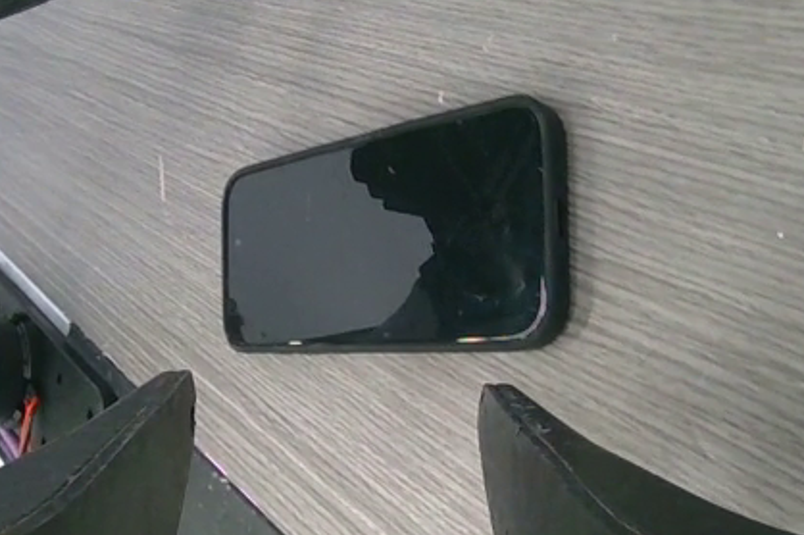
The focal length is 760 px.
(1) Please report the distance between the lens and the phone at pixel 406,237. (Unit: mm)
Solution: about 246 mm
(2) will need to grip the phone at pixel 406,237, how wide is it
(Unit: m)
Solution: about 0.074 m
